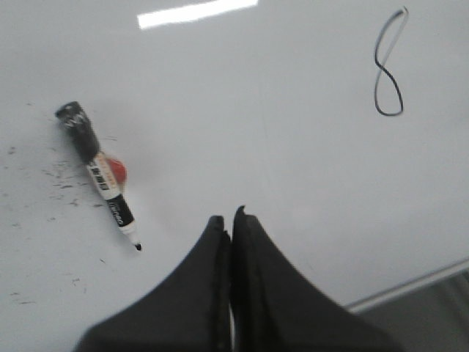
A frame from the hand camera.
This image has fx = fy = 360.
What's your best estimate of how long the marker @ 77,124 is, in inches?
5 in.
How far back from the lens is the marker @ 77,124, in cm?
28 cm.
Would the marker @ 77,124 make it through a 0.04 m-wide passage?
Yes.
